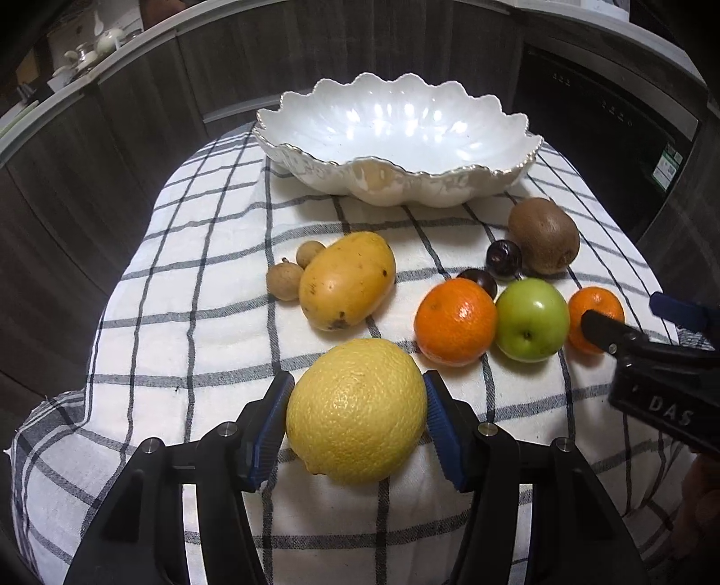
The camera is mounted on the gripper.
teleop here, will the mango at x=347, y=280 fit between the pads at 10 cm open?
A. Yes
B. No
A
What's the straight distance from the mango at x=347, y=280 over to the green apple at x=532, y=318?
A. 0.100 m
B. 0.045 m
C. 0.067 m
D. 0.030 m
A
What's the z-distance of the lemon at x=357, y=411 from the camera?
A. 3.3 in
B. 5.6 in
A
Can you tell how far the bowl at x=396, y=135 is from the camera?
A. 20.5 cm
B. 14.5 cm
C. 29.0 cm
C
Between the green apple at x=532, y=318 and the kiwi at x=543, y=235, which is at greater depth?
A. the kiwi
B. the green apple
A
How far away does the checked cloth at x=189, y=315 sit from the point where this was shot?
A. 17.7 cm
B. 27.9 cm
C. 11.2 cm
A
